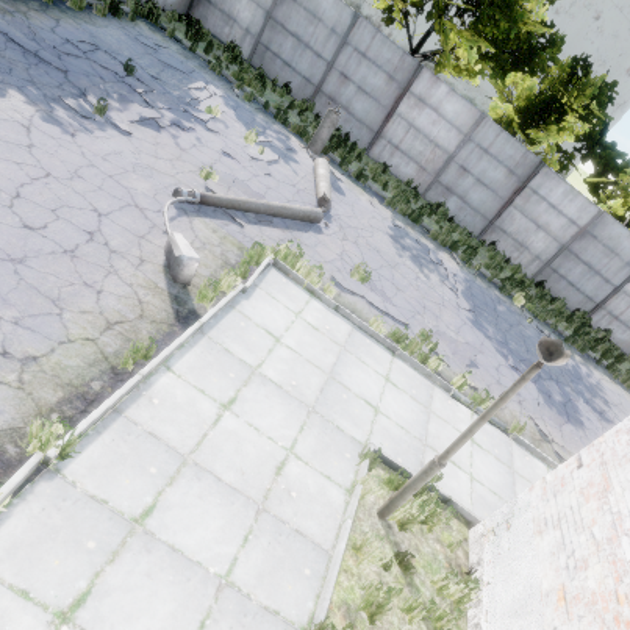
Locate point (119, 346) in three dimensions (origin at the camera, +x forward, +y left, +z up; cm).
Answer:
(631, 241, -42)

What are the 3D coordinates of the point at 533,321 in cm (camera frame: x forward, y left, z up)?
(1707, -761, -29)

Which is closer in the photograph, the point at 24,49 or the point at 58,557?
the point at 58,557

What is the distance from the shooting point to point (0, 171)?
7665 millimetres

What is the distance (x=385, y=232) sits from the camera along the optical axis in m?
15.2

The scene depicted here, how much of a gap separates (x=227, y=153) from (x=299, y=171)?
2.77 metres

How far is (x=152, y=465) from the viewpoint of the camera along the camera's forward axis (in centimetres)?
528

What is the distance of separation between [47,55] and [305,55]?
11.3 m

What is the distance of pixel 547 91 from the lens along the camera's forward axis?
26.5 meters

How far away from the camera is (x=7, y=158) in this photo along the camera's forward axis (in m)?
7.97

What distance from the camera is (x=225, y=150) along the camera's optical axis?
12.8 meters

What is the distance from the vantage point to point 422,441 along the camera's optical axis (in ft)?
27.0

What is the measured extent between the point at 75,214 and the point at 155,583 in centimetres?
562

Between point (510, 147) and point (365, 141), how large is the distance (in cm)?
563

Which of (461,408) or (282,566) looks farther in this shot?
(461,408)

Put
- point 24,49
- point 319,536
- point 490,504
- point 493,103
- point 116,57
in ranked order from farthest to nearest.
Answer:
point 493,103
point 116,57
point 24,49
point 490,504
point 319,536

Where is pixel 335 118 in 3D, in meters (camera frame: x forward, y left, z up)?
(16.32, -0.68, 6.05)

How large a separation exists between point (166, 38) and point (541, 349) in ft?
55.9

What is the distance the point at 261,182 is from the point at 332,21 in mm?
10215

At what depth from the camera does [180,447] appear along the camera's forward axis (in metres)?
5.63

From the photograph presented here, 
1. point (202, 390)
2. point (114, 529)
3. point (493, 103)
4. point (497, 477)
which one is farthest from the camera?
point (493, 103)

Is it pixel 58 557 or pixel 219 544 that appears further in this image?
pixel 219 544

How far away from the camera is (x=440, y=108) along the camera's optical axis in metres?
19.7
